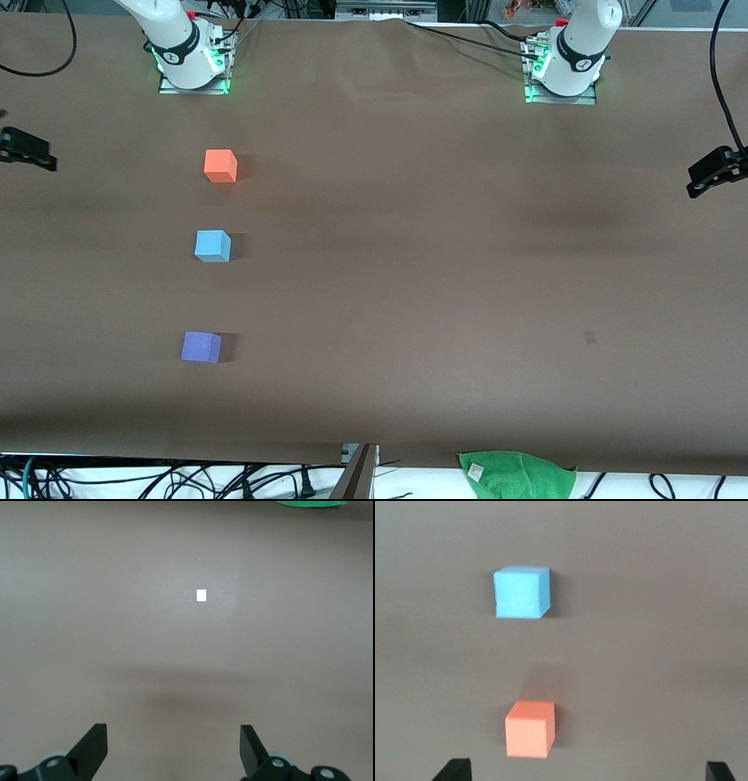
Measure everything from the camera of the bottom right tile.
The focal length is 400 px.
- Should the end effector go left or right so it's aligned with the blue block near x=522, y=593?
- left
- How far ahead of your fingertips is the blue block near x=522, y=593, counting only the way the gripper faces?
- 37.0 centimeters
